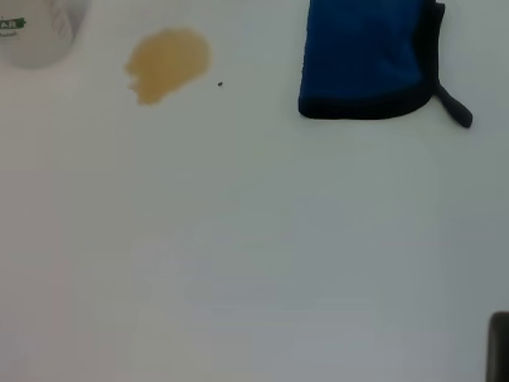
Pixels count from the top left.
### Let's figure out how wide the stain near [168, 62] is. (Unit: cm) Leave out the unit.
6.8

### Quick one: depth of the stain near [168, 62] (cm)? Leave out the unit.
60.9

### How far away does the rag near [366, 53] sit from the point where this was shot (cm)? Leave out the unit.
59.6

